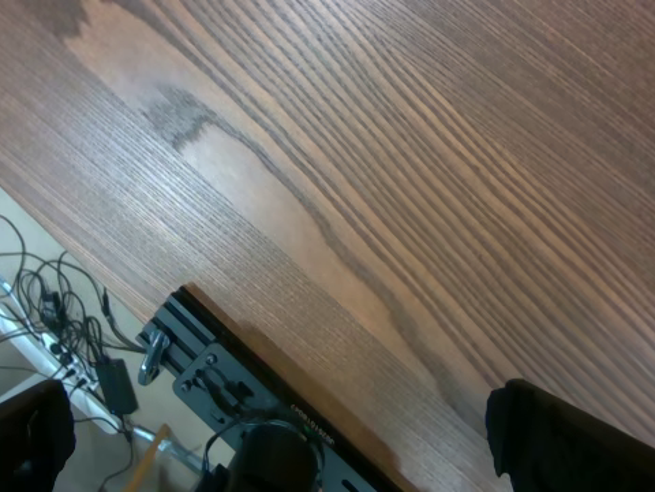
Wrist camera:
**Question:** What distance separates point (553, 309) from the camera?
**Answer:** 29.7 cm

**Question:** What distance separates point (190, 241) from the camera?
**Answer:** 34.1 cm

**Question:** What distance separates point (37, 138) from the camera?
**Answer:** 34.7 cm

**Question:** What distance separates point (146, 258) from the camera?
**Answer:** 35.3 cm

